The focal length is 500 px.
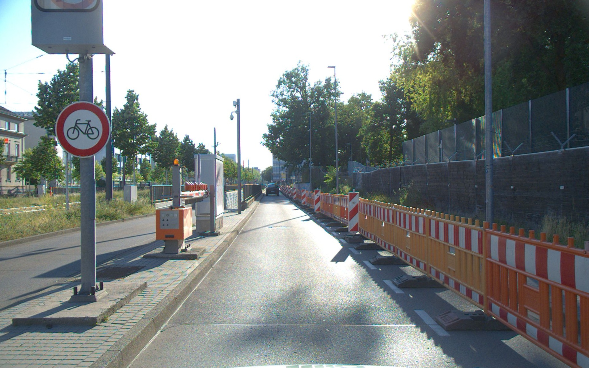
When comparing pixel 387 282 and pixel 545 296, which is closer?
pixel 545 296

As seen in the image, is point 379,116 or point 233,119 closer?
point 233,119

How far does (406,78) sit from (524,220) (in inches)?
1348

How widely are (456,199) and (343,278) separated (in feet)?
37.3

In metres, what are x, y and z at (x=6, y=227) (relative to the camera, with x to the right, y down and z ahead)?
(-7.24, 1.08, 12.24)

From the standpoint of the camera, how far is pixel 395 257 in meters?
9.92

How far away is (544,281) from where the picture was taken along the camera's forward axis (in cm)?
435

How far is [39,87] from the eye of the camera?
19.6m

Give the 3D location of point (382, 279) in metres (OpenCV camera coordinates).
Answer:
(1.37, 1.55, 8.18)

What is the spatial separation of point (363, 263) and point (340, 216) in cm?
889

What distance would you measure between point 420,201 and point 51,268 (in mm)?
16079

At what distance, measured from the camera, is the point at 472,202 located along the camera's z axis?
55.9 ft

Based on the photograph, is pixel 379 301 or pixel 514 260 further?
pixel 379 301

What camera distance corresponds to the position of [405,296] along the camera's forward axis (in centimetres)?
714

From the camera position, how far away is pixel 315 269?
9.14m

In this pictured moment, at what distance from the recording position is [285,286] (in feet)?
24.8

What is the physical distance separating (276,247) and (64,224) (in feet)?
27.5

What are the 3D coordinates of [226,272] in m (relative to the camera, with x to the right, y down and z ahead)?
(-1.28, 1.53, 8.67)

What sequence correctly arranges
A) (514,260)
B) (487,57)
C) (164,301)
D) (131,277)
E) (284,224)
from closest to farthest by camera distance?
(514,260) → (164,301) → (131,277) → (487,57) → (284,224)

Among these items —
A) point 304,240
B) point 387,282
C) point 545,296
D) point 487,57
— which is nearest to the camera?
point 545,296

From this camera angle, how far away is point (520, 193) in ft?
45.1

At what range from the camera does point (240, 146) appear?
23.9 metres

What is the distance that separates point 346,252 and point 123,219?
12388 millimetres
